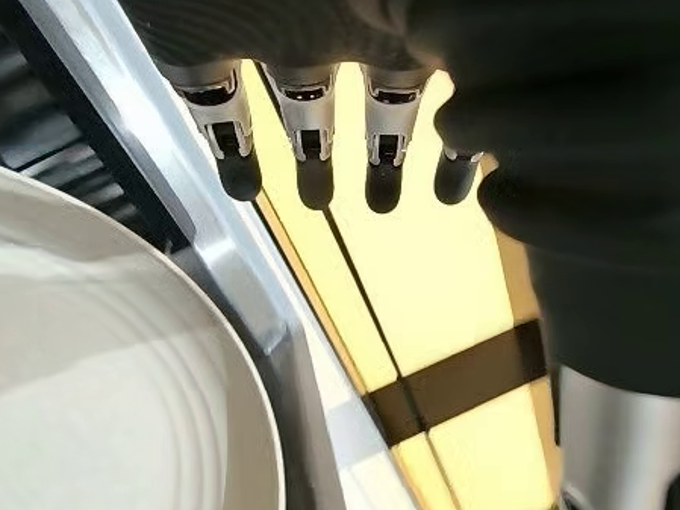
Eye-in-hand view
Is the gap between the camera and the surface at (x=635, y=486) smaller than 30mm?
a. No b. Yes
a
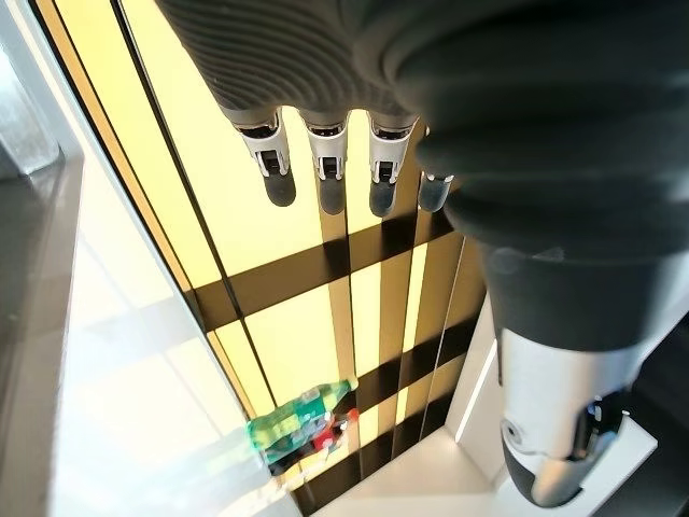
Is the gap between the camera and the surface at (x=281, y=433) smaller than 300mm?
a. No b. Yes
a
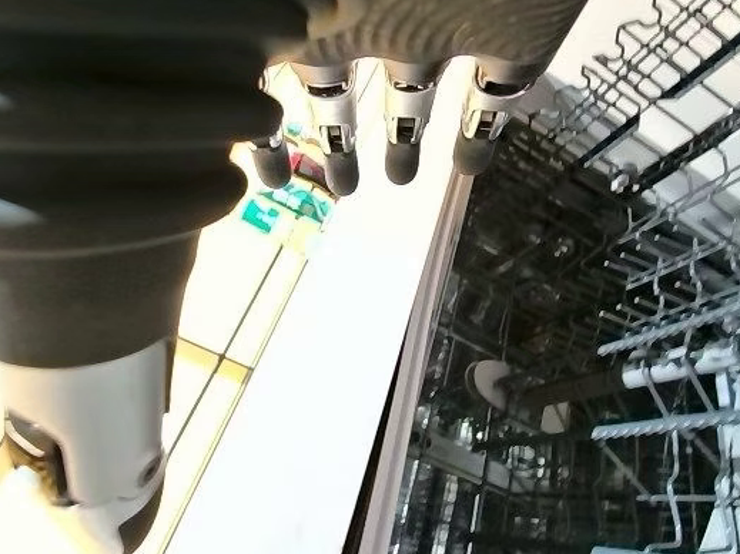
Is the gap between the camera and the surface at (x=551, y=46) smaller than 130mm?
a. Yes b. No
a
